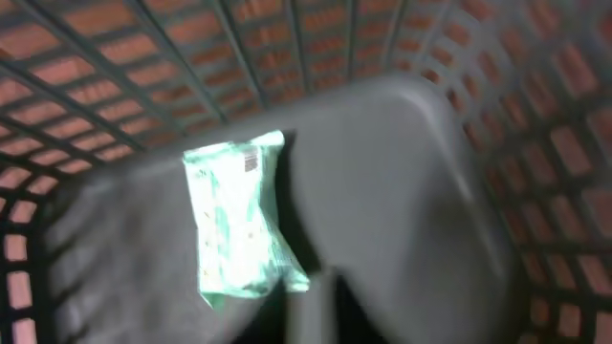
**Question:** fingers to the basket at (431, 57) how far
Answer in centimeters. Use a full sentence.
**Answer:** The distance separating the basket from the fingertips is 20.0 cm.

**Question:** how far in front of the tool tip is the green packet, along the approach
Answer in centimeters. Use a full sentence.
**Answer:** The approach depth from the fingertips to the green packet is about 11.9 cm.

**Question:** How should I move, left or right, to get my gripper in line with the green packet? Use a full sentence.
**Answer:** To reach the green packet, the hand has to go left.

